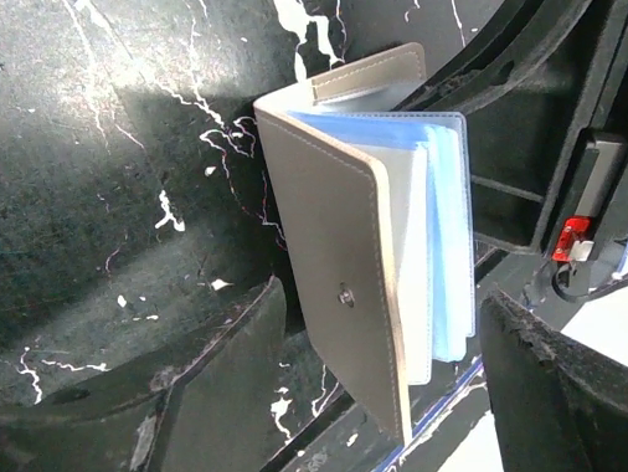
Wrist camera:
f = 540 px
Q: Estimate the distance from the fingertips to the card holder seen at (367, 168).
Options: 0.09 m | 0.06 m | 0.02 m | 0.04 m
A: 0.04 m
